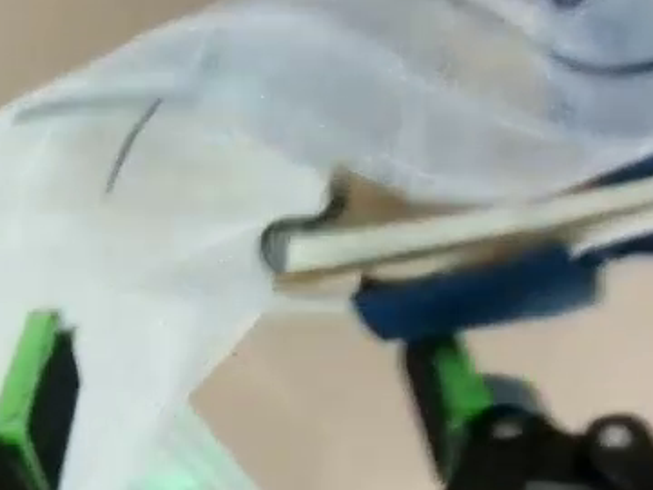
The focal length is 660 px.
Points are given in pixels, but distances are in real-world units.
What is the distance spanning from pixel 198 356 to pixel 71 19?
0.226 meters

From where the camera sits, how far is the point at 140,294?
392 mm

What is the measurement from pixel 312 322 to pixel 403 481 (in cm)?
17.6

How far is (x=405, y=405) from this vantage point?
17.43 inches

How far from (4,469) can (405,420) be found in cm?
38.5

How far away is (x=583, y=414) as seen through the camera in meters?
0.460

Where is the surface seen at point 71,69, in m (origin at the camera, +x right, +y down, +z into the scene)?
(-0.132, -0.091, 0.316)

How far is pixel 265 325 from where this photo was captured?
1.326 ft

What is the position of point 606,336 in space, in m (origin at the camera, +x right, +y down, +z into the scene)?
(0.192, 0.064, 0.420)

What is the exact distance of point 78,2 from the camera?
0.298 m

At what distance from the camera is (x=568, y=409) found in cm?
45.4

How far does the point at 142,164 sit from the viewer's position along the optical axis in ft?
1.125

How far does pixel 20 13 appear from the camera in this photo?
0.976 ft

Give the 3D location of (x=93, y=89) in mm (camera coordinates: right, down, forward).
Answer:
(-122, -81, 322)

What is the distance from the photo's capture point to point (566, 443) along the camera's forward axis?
9.8 cm
